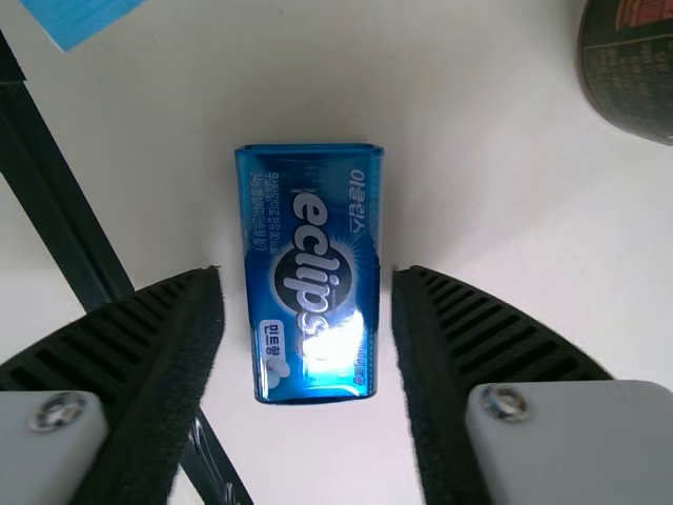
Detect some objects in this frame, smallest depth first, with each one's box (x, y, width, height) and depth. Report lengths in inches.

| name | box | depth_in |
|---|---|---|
| dark cylindrical can | [578, 0, 95, 145] | 3.9 |
| blue eclipse mint tin | [236, 144, 147, 259] | 4.3 |
| black strip | [0, 33, 252, 472] | 4.8 |

